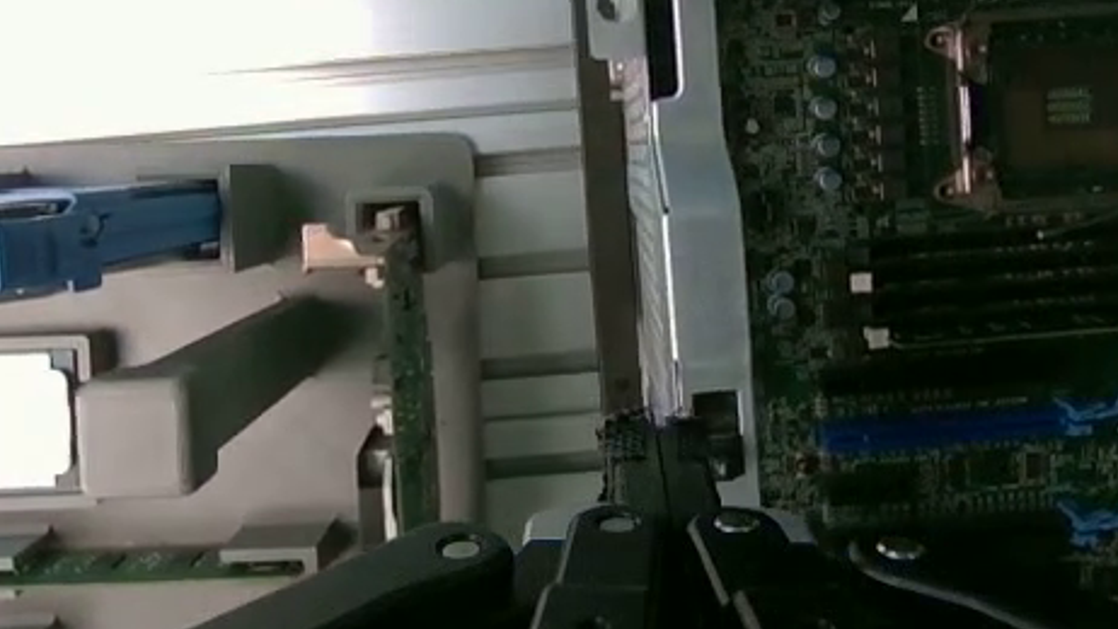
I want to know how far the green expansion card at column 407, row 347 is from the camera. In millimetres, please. 307mm
